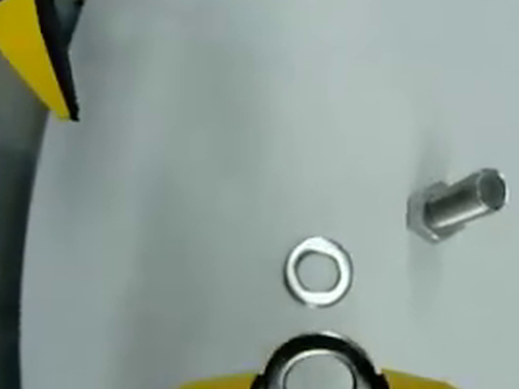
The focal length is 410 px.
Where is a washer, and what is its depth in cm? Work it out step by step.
Location: (312, 246)
Endpoints: (318, 237), (318, 306)
Span in pixels = 306 - 237 = 69 px
True span ≈ 3.6 cm
Distance from the camera = focal length * true span / span in pixels = 410 * 3.6 / 69 = 21.4 cm
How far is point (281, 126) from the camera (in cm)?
22.5
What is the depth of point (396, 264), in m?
0.216
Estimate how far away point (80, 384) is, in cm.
18.9
